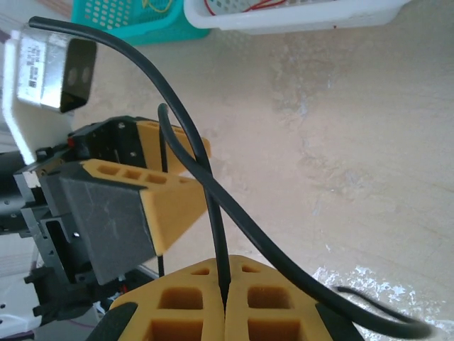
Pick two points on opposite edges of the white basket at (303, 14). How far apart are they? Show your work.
Actual span ~ 23.4 cm
Edge pixels: (186, 17), (394, 17)
Span in pixels = 394 - 186 = 208 px
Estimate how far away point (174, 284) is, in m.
0.073
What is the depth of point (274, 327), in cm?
6.0
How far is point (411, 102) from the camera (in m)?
0.302
